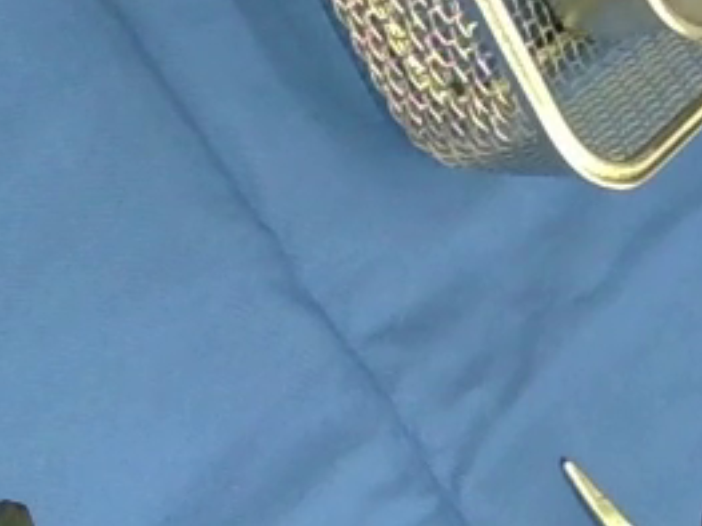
The camera is separated from the point at (436, 12) by 28 cm.
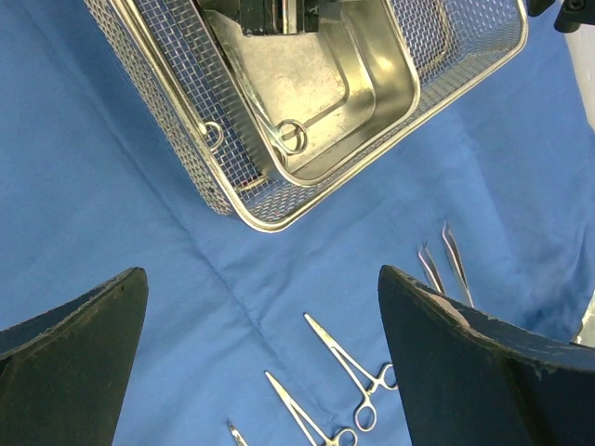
The camera is separated from the point at (335, 96) by 35 cm.
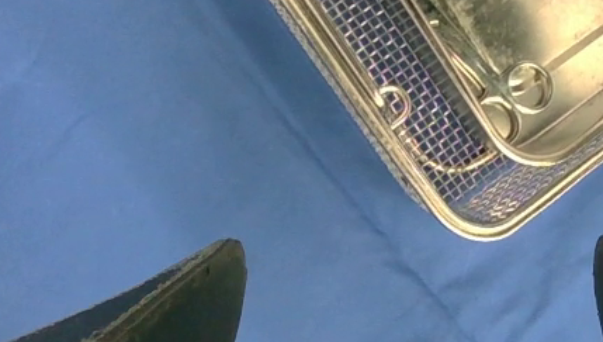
The camera is separated from the point at (513, 183) by 27 cm.
